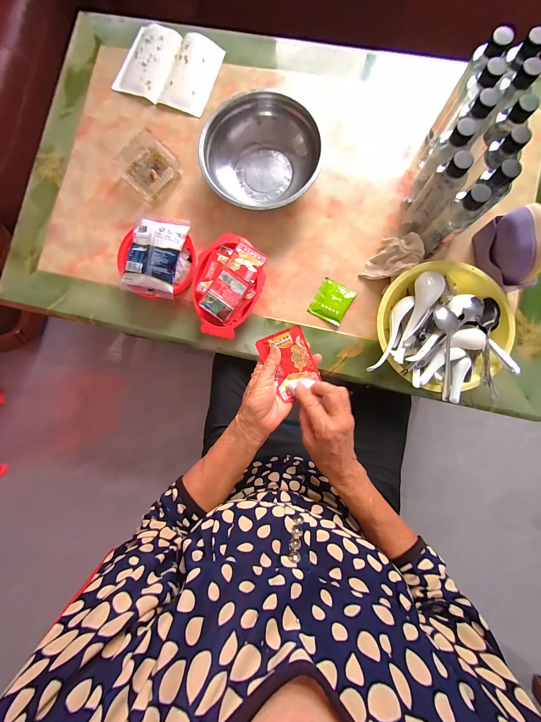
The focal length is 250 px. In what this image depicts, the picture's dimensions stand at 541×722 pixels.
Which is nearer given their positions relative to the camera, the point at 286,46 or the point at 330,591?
the point at 330,591

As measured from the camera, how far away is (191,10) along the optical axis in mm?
968

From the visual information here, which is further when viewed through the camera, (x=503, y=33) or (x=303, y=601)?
(x=503, y=33)

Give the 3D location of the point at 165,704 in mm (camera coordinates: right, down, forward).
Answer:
(-61, 199, 145)

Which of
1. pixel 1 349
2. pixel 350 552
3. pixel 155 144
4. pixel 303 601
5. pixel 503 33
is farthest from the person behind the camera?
pixel 1 349

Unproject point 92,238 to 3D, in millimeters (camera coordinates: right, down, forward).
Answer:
(-430, -295, 605)

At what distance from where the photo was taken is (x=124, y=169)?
23.41 inches

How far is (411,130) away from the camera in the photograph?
583 mm

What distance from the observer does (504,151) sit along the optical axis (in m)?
0.41

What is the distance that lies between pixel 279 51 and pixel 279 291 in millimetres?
606

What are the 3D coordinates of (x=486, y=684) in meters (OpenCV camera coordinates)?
(0.174, 0.259, 0.201)

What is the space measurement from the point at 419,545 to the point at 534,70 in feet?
2.37

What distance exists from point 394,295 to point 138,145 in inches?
26.77

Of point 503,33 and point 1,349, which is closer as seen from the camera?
point 503,33

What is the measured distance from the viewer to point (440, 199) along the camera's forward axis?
0.48 meters

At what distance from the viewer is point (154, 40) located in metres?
0.62

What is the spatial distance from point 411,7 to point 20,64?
1288mm

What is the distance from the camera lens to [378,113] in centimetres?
59.6

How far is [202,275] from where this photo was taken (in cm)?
53.4

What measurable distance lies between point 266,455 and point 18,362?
1340mm

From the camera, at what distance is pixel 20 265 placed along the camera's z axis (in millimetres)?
624

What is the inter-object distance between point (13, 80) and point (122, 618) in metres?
1.42

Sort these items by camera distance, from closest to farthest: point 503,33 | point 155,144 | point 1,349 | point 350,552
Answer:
point 350,552, point 503,33, point 155,144, point 1,349
